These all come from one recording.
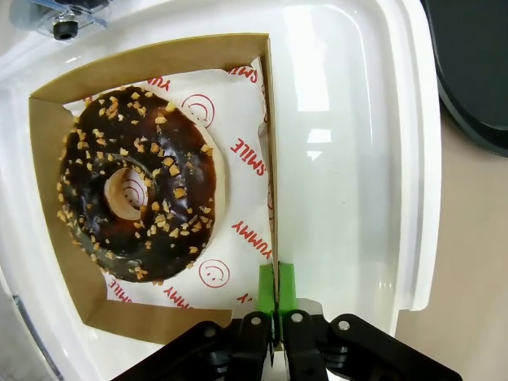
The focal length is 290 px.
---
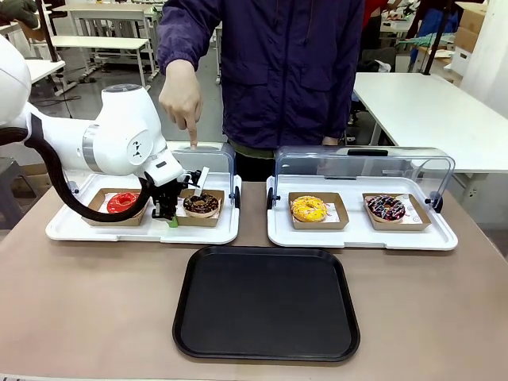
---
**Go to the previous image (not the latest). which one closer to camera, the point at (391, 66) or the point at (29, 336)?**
The point at (391, 66)

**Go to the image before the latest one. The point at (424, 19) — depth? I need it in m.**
0.093 meters

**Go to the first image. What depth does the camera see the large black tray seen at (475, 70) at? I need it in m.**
0.113 meters

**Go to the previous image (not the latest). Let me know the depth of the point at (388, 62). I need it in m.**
0.108 meters

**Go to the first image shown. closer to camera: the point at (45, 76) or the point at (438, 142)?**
The point at (438, 142)

